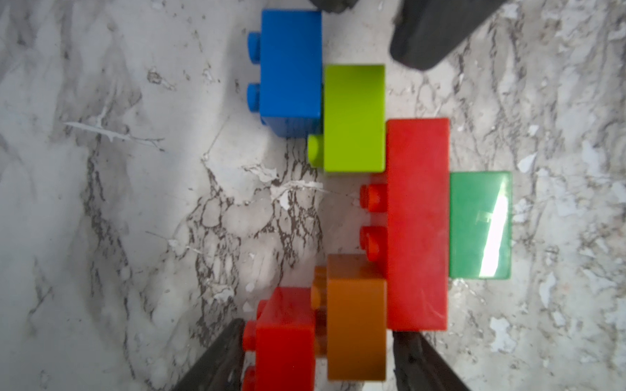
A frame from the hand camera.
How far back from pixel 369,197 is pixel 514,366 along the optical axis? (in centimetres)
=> 2.8
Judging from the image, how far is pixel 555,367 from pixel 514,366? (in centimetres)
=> 1.9
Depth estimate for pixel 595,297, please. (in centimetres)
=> 10.6
